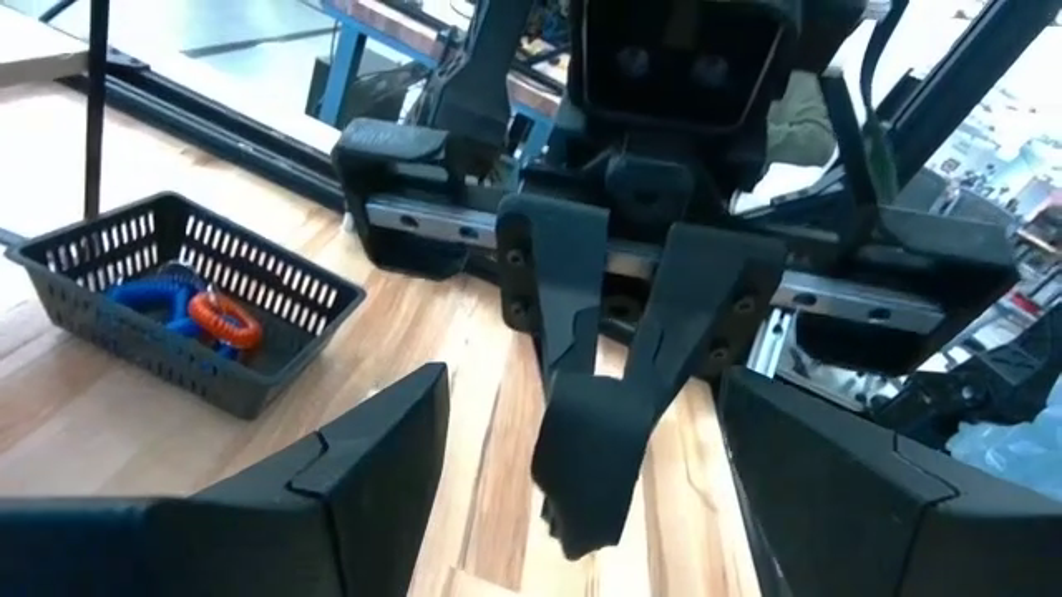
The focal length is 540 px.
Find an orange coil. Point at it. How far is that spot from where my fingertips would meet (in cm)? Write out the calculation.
Where the fingertips would meet: at (584, 396), depth ~ 11.0 cm
Orange coil: at (216, 309), depth ~ 34.4 cm
Ahead = object depth - fingertip depth = 34.4 - 11.0 = 23.4 cm
Right of the fingertips ~ -21.5 cm
Down from the fingertips ~ -1.5 cm
Total distance = sqrt(ahead**2 + right**2 + down**2) = sqrt(23.4**2 + (-21.5)**2 + (-1.5)**2) = 31.8 cm
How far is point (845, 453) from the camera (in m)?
0.070
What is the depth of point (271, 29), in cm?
287.1
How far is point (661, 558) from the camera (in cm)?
37.2
